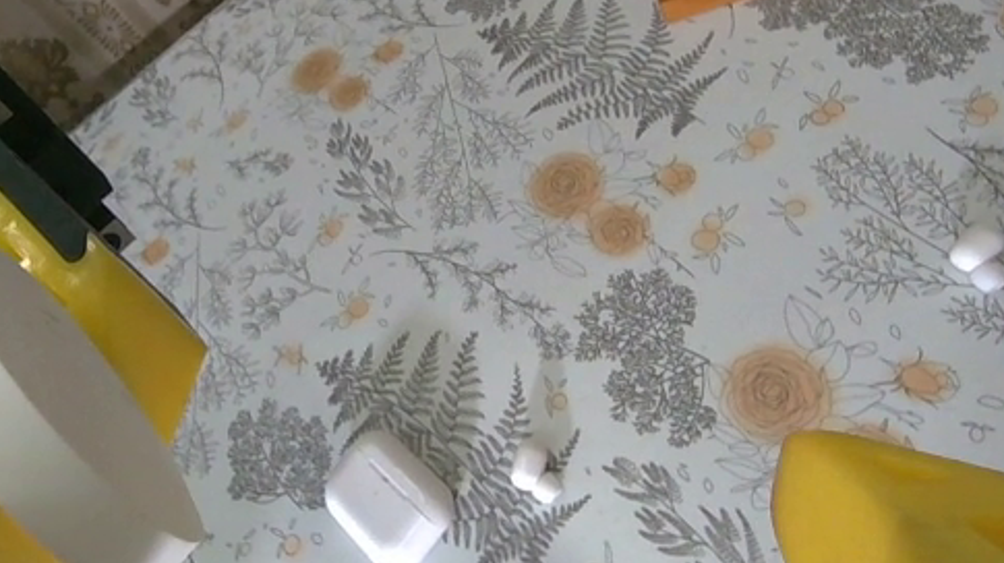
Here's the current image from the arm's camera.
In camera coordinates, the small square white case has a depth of 0.350m.
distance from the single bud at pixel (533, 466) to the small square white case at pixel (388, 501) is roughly 0.065m
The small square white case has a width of 0.057m.
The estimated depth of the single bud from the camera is 0.344m.
